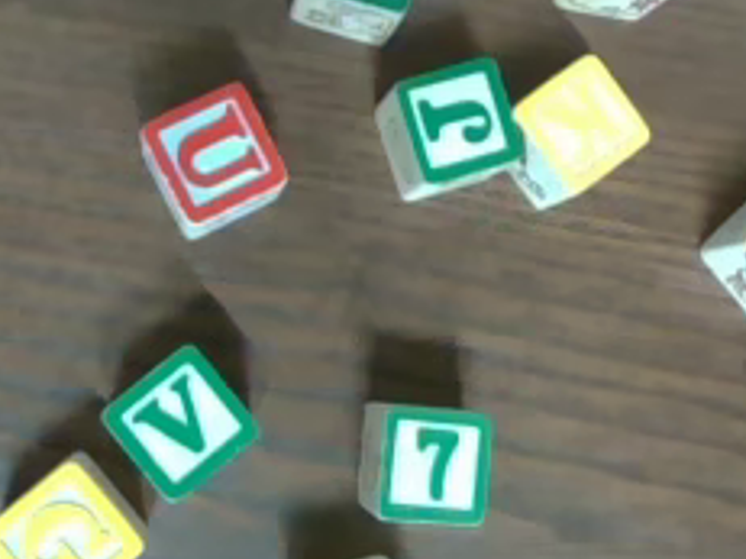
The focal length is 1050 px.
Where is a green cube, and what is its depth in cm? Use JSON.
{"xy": [182, 424], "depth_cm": 27.1}
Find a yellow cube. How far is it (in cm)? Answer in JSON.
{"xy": [66, 534], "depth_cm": 26.5}
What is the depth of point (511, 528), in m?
0.315
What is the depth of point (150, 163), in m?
0.304
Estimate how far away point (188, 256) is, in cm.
30.5
